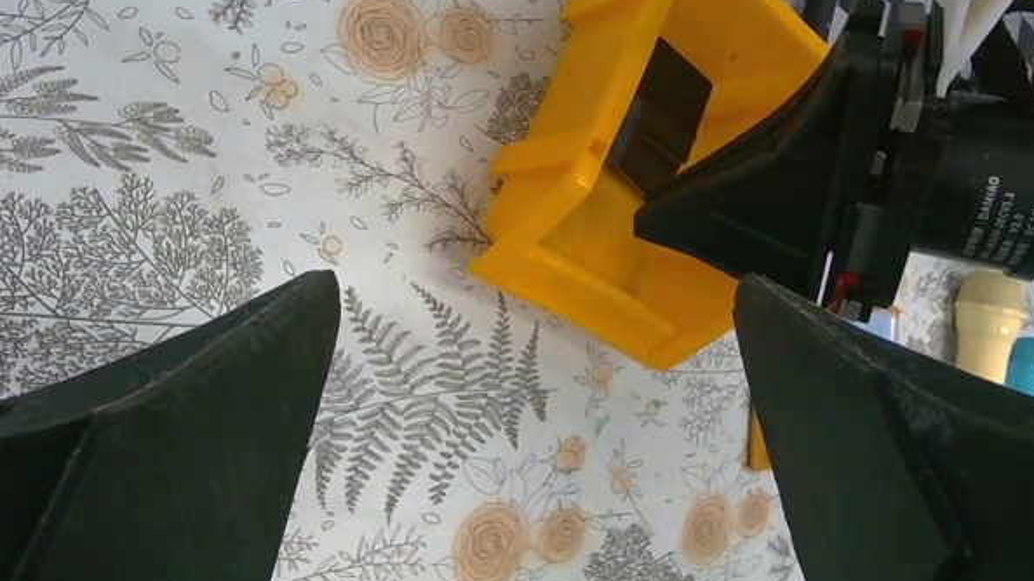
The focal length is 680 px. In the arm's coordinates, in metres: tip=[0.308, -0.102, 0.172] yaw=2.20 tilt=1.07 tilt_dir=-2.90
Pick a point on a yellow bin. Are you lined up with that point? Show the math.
Yellow bin: pixel (714, 9)
Where the gripper would land, going straight down: (319, 274)
Gap right in the image ≈ 0.177 m
Gap up in the image ≈ 0.132 m
Image right, in the arm's axes = (cos(yaw), sin(yaw)) = (cos(2.20), sin(2.20)) = (-0.589, 0.808)
Image up, in the arm's axes = (-sin(yaw), cos(yaw)) = (-0.808, -0.589)
Move = gap right * image right + gap up * image up = 0.177 * (-0.589, 0.808) + 0.132 * (-0.808, -0.589) = (-0.211, 0.065) m
New position = tip + move = (0.308, -0.102) + (-0.211, 0.065) = (0.097, -0.037) m
Length of the move = sqrt((-0.211)^2 + 0.065^2) = 0.221 m
Lined up (within 0.02 m)? 0.221 >= 0.02, so no
